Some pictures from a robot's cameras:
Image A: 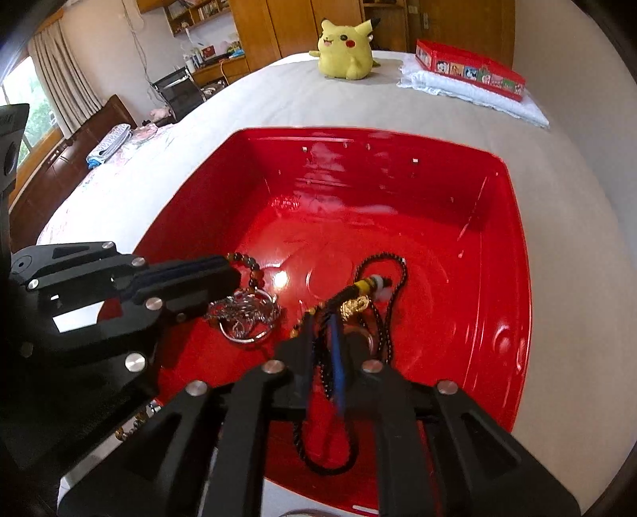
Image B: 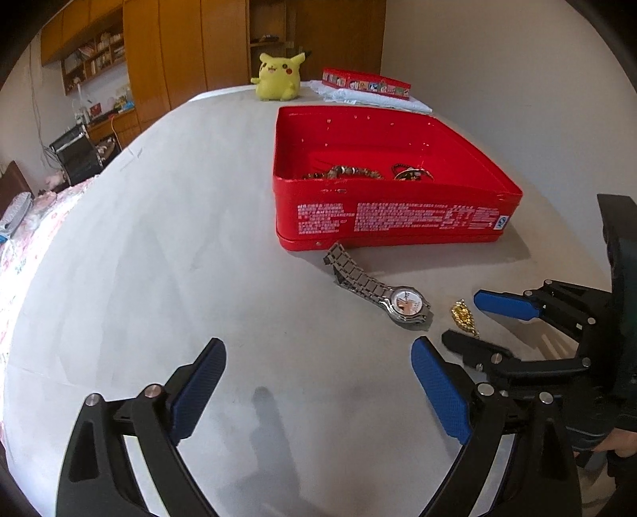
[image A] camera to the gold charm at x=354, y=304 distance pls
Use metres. I'd estimate 0.154 metres.
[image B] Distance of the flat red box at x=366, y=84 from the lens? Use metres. I'd say 0.578 metres.
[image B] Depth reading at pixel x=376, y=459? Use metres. Depth: 0.107 metres.
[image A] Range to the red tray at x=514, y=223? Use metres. 0.114 metres or so.
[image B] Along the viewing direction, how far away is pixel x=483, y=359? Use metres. 0.117 metres.
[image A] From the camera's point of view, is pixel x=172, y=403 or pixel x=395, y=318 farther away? Pixel x=395, y=318 lies farther out.
